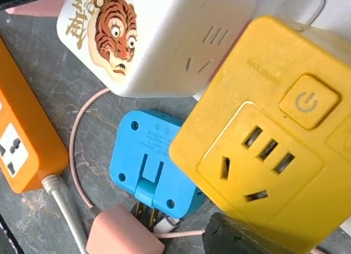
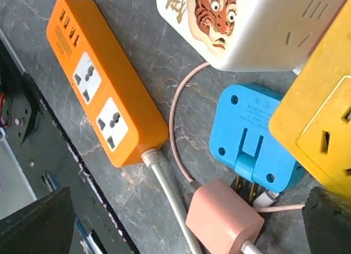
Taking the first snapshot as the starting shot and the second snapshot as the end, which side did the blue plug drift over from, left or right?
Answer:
Left.
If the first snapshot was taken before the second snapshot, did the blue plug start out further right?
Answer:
No.
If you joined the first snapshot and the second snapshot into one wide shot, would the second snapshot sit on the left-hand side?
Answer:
Yes.
